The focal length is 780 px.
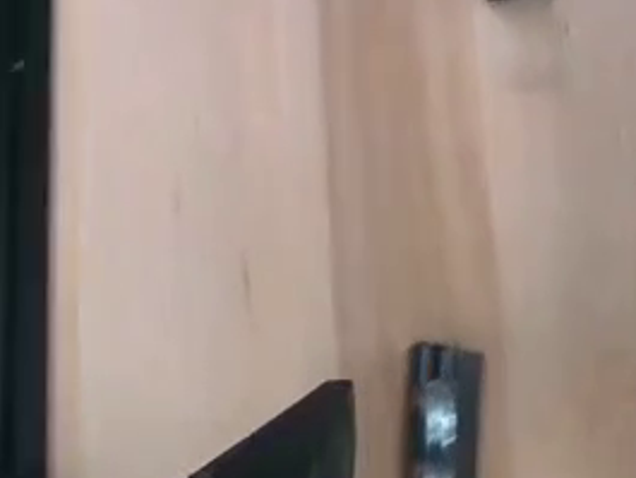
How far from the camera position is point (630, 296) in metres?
0.141

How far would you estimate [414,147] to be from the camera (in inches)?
6.27

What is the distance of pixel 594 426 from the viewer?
0.139 metres

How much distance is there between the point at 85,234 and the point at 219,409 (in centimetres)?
4.8

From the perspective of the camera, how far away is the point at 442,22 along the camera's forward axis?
16.3cm

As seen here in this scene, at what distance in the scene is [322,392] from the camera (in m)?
0.101

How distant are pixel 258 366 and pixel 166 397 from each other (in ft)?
0.066

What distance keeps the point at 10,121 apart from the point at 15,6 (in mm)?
27

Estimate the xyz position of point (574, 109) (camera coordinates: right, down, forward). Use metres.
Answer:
(0.051, -0.026, 0.151)

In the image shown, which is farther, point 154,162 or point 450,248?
point 154,162

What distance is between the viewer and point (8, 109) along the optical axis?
18.5 cm

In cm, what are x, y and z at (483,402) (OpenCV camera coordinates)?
(3.2, 3.1, 14.5)

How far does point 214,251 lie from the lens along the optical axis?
0.545 feet

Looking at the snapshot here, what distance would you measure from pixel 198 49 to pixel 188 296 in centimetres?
5.4

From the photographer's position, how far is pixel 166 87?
177 mm

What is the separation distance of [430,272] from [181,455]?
6.2cm

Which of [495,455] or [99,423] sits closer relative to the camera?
[495,455]

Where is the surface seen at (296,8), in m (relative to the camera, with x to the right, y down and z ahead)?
(-0.004, -0.049, 0.173)

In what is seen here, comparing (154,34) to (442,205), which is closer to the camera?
(442,205)

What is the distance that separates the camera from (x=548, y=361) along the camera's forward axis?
143 mm

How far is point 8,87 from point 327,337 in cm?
9.2
